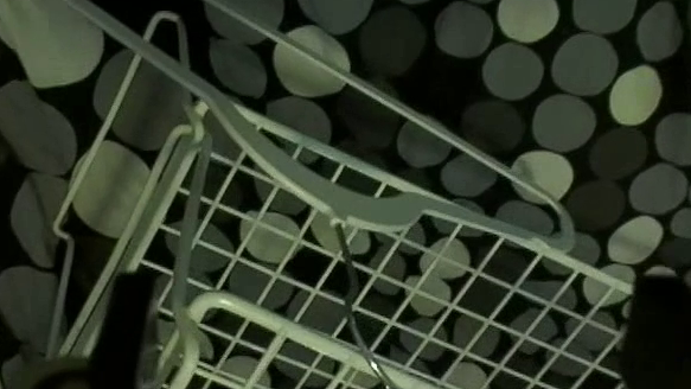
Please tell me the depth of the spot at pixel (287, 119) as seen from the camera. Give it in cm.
Depth: 63.2 cm.

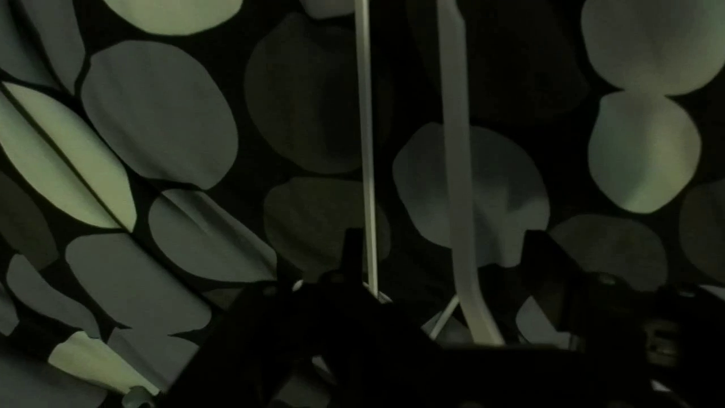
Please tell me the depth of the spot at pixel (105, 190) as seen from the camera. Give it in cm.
Depth: 24.1 cm.

